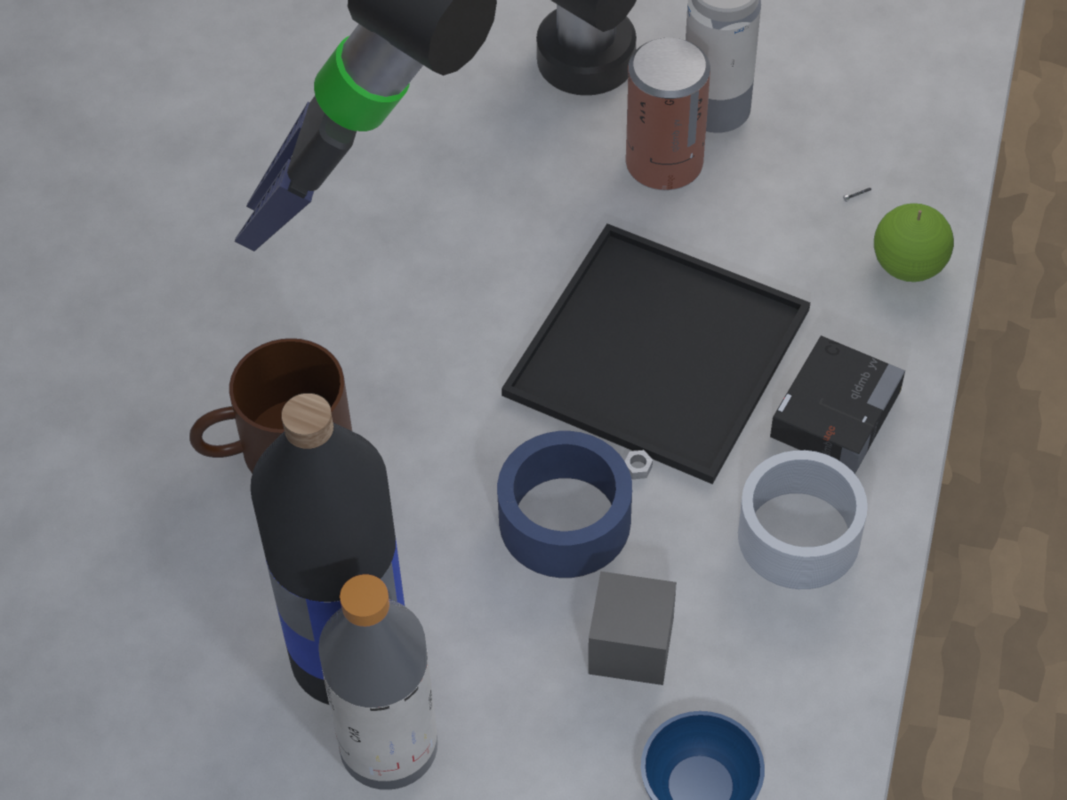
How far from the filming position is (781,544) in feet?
5.102

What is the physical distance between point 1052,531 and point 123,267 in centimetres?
109.2

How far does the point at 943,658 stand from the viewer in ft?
7.372

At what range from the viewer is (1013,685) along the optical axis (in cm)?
222.7

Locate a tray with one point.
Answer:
(657, 352)

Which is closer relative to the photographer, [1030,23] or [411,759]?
[411,759]

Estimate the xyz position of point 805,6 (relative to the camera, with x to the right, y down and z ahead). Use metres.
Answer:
(0.244, -0.353, 1.927)

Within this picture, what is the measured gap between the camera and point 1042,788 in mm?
2162

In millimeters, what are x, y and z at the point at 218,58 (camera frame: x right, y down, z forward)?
(-280, -303, 1903)

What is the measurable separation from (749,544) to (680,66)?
15.84 inches

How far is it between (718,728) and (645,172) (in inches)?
20.14

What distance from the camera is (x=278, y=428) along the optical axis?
5.489ft

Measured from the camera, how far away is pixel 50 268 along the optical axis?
1.771 m

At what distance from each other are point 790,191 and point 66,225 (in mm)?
608

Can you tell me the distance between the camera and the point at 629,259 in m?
1.763

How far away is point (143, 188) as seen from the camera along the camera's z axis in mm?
1819

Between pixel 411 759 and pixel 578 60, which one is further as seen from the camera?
pixel 578 60

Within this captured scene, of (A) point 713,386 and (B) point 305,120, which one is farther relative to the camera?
(A) point 713,386
